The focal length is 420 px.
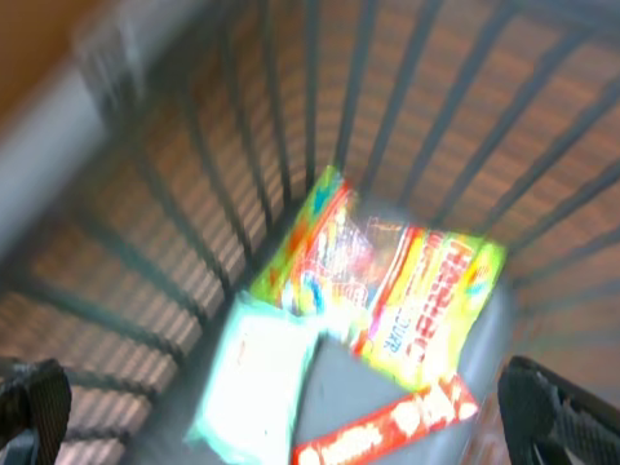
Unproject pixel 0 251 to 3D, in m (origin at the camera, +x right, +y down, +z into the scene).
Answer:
(-0.112, 0.007, 0.145)

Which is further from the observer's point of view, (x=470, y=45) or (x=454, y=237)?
(x=454, y=237)

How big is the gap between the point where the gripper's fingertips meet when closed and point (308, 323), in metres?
0.264

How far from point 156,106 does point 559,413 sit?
18.5cm

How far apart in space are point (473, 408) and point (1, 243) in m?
0.338

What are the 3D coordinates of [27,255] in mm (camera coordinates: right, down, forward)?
(-110, 9, 157)

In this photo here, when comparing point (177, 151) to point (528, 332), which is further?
point (528, 332)

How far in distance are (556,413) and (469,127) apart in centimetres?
24.3

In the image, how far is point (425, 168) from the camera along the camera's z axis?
338 millimetres

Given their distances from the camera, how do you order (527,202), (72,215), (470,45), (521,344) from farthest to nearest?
(521,344) → (527,202) → (470,45) → (72,215)

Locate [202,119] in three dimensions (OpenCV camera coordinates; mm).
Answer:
(-59, -62, 225)

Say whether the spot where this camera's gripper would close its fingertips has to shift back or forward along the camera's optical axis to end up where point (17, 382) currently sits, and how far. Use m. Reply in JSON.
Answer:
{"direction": "back", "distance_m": 0.021}

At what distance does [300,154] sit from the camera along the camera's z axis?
1.207 feet

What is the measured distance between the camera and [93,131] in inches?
6.35

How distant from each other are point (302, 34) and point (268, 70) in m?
0.031

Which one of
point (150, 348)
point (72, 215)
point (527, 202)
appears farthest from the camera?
point (527, 202)

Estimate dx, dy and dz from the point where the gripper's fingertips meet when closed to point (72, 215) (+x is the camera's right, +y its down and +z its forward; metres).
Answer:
(-0.093, -0.041, 0.074)

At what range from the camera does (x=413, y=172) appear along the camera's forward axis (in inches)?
13.75

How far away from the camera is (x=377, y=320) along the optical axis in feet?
1.151

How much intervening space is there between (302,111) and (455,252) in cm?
17.7

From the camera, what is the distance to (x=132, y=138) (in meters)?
0.183

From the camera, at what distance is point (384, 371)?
354 millimetres

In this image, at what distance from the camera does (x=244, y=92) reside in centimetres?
25.0

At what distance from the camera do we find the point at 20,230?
0.148 meters

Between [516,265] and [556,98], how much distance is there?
0.167 metres

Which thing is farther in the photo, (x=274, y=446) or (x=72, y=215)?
(x=274, y=446)

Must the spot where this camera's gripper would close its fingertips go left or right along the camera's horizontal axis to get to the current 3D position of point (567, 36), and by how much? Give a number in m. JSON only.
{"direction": "right", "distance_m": 0.133}
